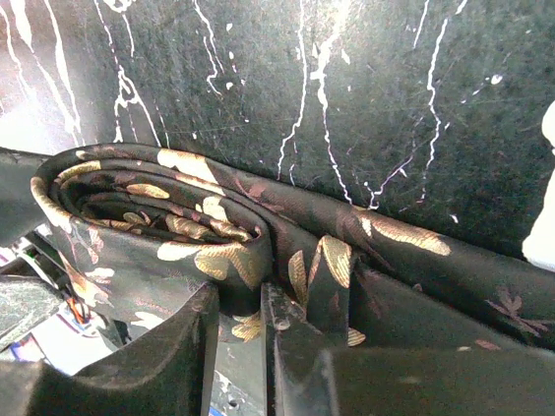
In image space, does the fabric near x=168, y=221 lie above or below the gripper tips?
above
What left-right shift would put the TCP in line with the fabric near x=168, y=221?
1.0 inches to the left
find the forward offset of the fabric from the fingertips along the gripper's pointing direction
about 1.0 inches
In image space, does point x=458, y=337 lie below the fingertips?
yes
